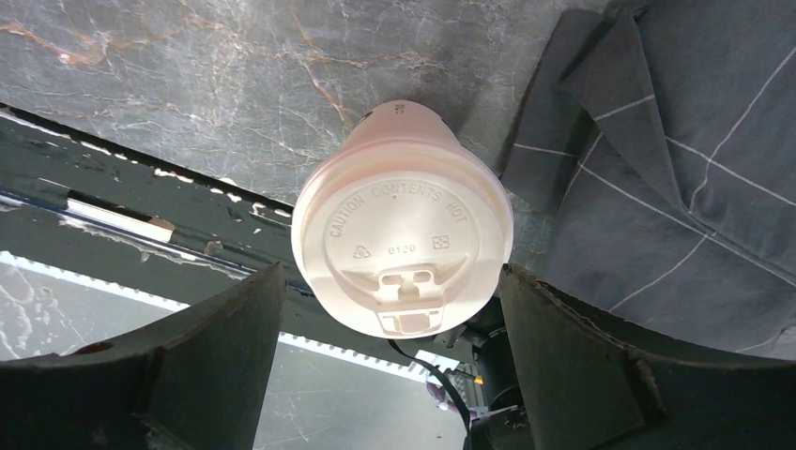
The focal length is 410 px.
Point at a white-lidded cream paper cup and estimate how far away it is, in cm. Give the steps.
Position in the image: (402, 244)
Endpoints: (325, 309), (477, 158)
Size in the image = √((477 − 325)² + (309 − 158)²) = 214 px
Actual size ≈ 8.5 cm
Depth = focal length × actual size / size in the image = 410 × 8.5 / 214 = 16.3 cm
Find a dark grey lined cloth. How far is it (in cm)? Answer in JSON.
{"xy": [676, 141], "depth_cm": 20.2}
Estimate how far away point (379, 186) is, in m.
0.14
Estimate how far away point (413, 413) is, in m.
0.41
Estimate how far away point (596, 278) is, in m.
0.26
